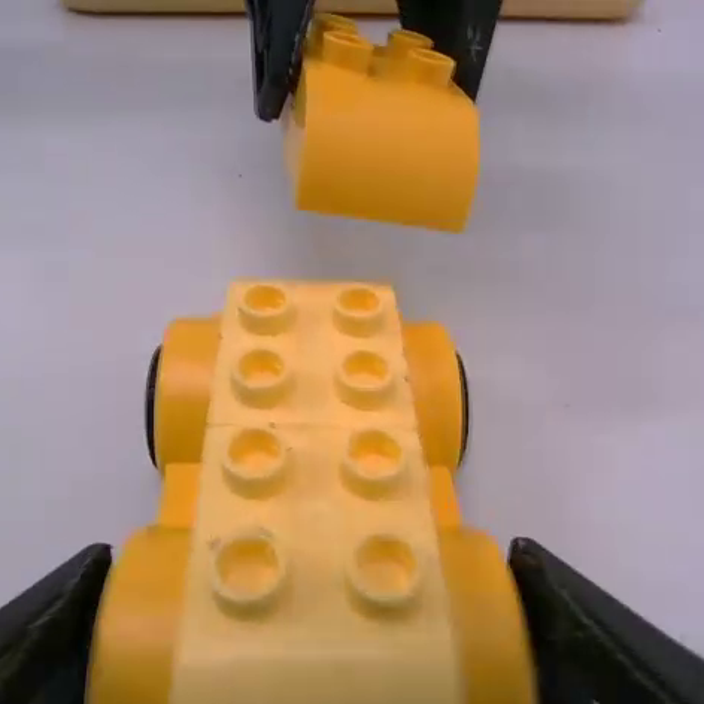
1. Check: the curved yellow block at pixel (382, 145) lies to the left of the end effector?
No.
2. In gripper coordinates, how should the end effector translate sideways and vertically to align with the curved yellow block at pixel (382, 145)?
0.012 metres to the right, 0.062 metres up.
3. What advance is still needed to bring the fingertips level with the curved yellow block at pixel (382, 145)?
0.040 metres.
